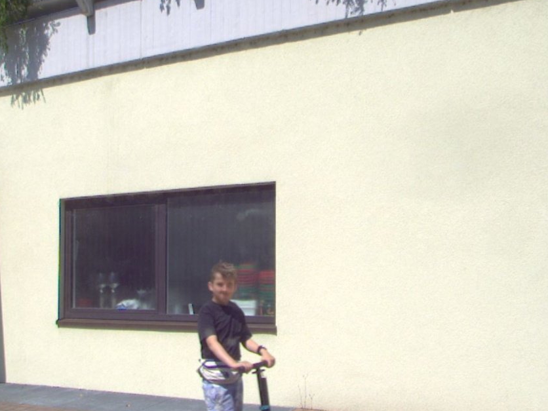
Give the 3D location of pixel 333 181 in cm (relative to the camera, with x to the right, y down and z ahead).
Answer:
(60, -22, 678)

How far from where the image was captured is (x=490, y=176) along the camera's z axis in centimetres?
630

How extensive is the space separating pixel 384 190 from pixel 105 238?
5.42 metres

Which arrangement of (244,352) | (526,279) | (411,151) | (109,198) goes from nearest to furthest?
(244,352), (526,279), (411,151), (109,198)

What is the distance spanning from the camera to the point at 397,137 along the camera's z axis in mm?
6623

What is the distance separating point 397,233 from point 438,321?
0.90 metres

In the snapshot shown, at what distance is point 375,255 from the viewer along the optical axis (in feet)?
21.6

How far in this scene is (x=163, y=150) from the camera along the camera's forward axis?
752cm

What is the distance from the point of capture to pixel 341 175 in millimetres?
6773

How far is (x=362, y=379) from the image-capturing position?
644cm

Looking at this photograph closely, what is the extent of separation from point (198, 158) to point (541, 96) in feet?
11.3

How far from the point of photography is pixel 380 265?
21.4 feet

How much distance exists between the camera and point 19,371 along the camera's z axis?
7979 millimetres

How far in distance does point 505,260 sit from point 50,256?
528cm

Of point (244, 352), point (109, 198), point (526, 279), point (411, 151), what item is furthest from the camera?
point (109, 198)

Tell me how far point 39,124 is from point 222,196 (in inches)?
110

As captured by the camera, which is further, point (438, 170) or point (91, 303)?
point (91, 303)

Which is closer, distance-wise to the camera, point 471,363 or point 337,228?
point 471,363

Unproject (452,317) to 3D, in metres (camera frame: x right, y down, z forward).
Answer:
(1.67, 1.02, 6.27)

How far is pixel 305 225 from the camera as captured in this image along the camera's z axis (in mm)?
6843

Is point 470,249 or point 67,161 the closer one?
point 470,249

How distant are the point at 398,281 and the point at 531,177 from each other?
146cm

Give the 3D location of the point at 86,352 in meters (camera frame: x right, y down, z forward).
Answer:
(-2.31, 1.74, 7.64)
